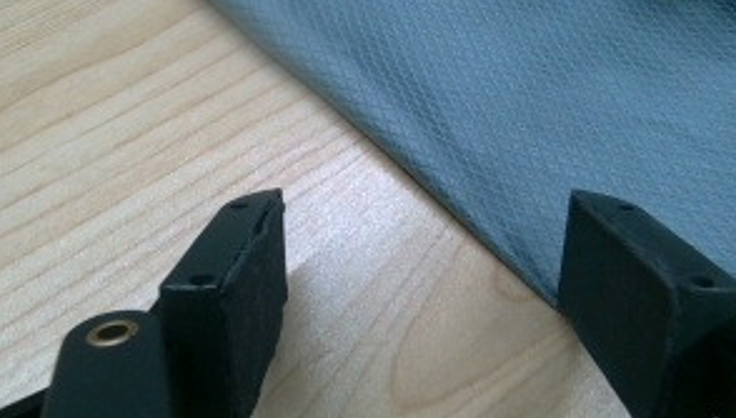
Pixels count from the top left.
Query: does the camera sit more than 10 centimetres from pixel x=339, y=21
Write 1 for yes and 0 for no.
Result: 1
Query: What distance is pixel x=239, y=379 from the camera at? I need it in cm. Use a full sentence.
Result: Pixel x=239, y=379 lies at roughly 7.1 centimetres from the camera.
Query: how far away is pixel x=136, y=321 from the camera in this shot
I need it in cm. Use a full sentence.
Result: Pixel x=136, y=321 has a depth from the camera of 6.8 centimetres.
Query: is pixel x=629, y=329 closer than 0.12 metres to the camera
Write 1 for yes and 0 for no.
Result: 1
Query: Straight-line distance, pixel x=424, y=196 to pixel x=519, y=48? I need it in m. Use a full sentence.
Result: distance from pixel x=424, y=196 to pixel x=519, y=48 is roughly 0.050 metres
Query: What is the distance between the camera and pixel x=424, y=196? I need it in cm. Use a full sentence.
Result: In camera coordinates, pixel x=424, y=196 has a depth of 12.0 centimetres.
